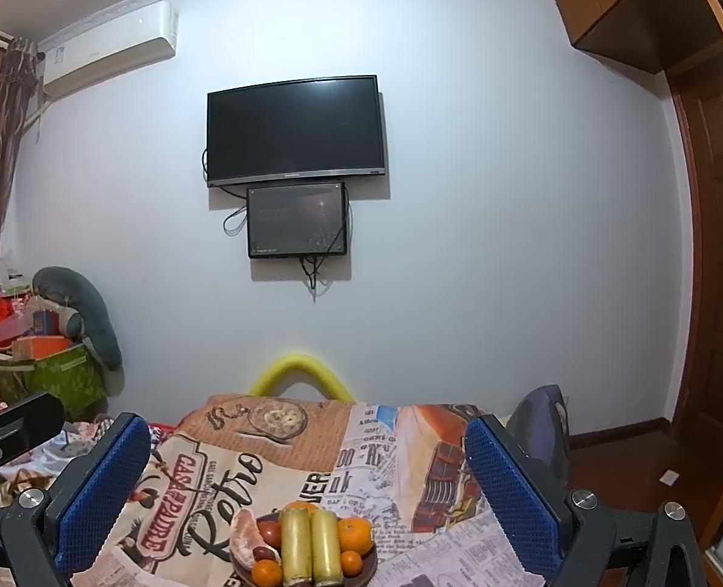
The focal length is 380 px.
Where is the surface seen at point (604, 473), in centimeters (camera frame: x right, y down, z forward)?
(119.1, 80.7, 136.6)

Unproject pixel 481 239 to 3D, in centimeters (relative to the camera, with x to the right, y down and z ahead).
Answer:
(50.3, -22.4, 151.1)

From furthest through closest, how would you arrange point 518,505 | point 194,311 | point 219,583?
1. point 194,311
2. point 219,583
3. point 518,505

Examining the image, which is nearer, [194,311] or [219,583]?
[219,583]

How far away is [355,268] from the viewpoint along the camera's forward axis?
59.86 inches

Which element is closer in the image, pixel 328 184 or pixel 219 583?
pixel 219 583

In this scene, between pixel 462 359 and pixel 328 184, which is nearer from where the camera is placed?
pixel 328 184

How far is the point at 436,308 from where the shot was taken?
1.538m

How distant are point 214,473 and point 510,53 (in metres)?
1.953

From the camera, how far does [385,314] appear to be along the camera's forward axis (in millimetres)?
1540

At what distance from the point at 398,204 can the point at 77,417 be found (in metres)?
1.705

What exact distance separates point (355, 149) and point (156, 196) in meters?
0.903

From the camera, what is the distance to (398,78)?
56.64 inches

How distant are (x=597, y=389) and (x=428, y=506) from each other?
5.010 feet

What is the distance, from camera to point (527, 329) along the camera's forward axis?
1.551 meters

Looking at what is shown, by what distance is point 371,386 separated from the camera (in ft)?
5.151

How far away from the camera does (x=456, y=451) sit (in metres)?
0.672

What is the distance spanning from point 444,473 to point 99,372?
1711 mm

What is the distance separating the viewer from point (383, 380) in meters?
1.568

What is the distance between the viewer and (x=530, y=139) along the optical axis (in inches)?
57.78

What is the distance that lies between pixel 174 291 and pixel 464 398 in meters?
1.368

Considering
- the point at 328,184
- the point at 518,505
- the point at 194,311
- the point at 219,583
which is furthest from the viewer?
the point at 194,311

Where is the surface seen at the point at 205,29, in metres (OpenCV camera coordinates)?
(-0.696, -1.310, 1.392)
